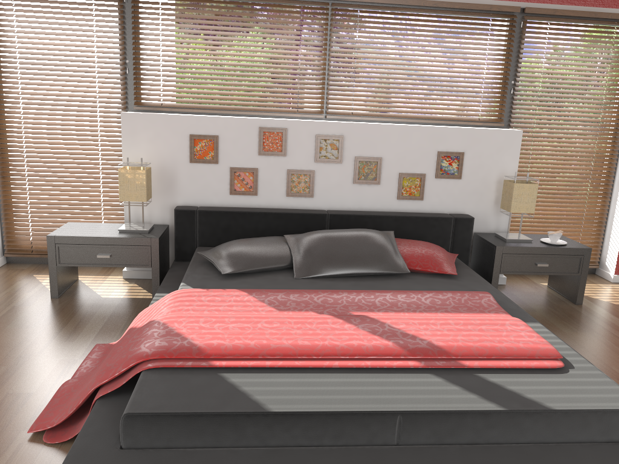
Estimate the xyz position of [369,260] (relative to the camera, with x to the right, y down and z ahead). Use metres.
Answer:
(0.36, 0.17, 3.24)

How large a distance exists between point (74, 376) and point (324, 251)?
1.50 meters

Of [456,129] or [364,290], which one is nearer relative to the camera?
[364,290]

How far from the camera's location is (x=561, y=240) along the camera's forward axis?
3908mm

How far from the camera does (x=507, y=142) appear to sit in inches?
157

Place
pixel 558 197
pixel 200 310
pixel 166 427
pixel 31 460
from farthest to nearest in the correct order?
pixel 558 197, pixel 200 310, pixel 31 460, pixel 166 427

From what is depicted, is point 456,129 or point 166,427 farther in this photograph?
point 456,129

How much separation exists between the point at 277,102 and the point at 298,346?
2.43m

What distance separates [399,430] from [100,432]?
1022 mm

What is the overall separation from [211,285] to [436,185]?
193 centimetres

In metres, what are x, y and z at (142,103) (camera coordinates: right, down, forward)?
(-1.23, -0.95, 3.96)

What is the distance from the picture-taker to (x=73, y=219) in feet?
13.5

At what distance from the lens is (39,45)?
379 centimetres

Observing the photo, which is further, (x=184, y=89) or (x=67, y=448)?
(x=184, y=89)

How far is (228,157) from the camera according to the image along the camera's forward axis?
12.6 ft

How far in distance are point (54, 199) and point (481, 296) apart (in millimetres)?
3152

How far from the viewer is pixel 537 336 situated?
238 cm

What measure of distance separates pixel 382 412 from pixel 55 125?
10.8 ft

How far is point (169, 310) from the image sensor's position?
2.55 meters

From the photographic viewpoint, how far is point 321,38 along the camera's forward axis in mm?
3974

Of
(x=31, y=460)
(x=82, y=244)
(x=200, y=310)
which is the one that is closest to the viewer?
(x=31, y=460)

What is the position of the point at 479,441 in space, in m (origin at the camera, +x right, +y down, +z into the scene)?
(0.59, 0.73, 1.87)

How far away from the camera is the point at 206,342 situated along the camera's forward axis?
2150mm
